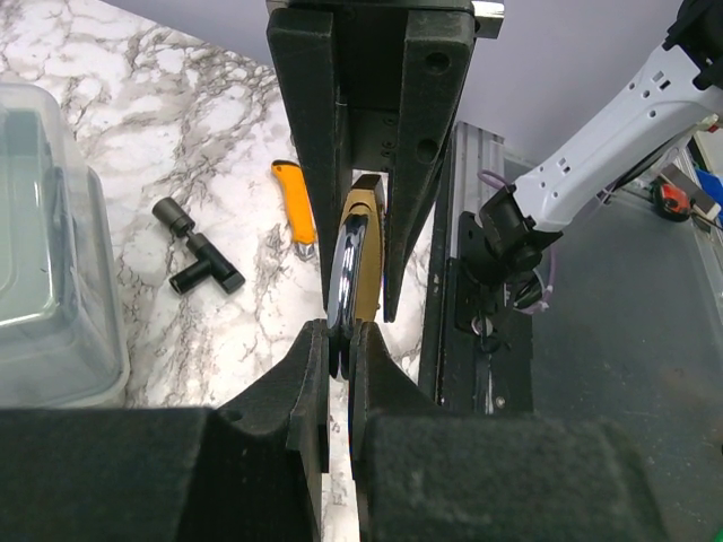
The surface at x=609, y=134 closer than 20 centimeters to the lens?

Nope

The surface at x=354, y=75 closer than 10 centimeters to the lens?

Nope

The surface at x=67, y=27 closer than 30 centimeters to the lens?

Nope

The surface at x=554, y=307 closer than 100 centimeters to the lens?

Yep

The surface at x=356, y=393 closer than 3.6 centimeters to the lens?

Nope

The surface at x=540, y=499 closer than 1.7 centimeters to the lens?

Nope

